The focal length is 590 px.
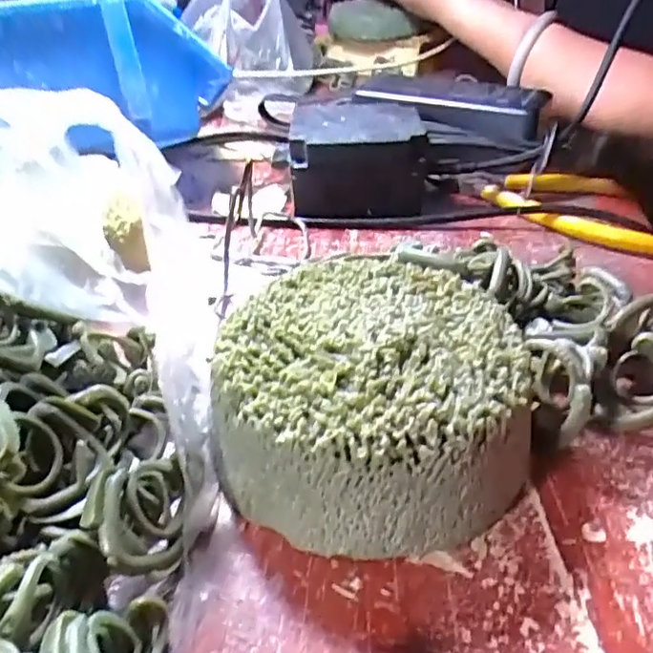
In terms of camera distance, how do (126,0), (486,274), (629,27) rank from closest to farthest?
(486,274) < (126,0) < (629,27)

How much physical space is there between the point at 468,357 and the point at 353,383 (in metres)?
0.039

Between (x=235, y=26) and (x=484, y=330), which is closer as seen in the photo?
(x=484, y=330)

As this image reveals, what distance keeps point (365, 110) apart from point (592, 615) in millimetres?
308

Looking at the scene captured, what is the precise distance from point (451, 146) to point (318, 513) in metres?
0.251

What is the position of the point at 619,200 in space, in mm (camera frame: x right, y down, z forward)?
(186, -81, 376)

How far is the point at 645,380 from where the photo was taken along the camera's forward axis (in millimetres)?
233

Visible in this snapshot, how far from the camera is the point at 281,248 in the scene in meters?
0.334

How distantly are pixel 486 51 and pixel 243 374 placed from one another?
0.461 metres

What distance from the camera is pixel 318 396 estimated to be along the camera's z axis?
0.168 metres

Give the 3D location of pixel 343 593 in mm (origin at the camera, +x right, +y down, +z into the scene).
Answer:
(5, 75, 166)

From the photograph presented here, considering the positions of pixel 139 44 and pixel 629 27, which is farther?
pixel 629 27

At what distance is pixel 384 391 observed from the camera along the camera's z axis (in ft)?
0.557

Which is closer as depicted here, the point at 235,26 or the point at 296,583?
the point at 296,583

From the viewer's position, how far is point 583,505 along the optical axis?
18.7 centimetres

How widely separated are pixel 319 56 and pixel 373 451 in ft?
1.861

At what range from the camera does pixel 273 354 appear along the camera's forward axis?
18.6cm

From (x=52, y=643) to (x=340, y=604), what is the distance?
74mm

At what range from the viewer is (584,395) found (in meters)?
0.188

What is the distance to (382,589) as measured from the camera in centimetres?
16.6

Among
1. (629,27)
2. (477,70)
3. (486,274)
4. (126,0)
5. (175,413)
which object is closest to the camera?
(175,413)

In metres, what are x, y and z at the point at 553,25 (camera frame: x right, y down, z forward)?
(0.180, -0.239, 0.468)

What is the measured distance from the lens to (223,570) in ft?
0.568
